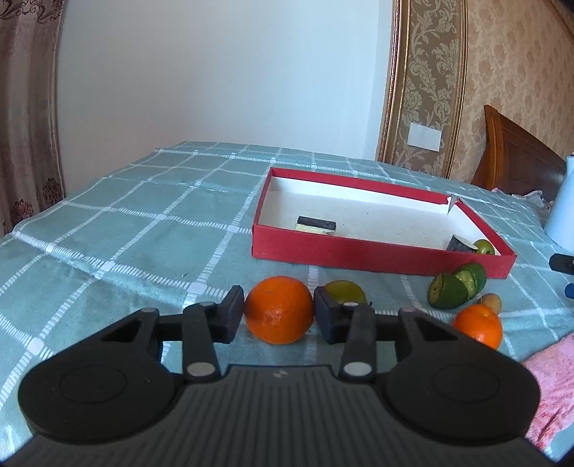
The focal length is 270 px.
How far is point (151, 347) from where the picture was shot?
0.072 metres

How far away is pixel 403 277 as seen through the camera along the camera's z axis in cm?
23.4

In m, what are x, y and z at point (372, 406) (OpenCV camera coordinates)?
(0.020, 0.039, 0.046)

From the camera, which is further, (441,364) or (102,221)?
(102,221)

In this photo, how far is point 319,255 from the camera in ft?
0.758

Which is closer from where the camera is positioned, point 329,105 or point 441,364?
point 441,364

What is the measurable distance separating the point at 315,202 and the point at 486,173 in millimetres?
1130

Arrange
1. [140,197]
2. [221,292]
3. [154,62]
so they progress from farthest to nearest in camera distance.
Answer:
1. [154,62]
2. [140,197]
3. [221,292]

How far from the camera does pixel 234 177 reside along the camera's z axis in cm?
44.8

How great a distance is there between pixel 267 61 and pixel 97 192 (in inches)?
27.80

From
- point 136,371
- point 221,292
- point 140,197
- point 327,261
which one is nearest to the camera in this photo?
point 136,371

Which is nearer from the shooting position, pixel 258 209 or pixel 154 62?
pixel 258 209

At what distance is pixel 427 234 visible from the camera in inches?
12.72

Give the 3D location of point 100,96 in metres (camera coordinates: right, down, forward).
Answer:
(-0.635, -0.464, 0.704)

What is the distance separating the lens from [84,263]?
0.195 m

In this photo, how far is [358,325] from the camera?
0.085m

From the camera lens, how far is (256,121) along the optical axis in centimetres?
86.7

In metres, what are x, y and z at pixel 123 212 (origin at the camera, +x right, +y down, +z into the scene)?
(-0.195, -0.019, 0.294)

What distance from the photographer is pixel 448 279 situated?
19.0 centimetres

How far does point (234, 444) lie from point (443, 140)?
1.187 m

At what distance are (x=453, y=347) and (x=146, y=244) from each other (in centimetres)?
25.6

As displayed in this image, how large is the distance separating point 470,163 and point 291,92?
0.930 m

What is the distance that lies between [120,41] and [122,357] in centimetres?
102.3
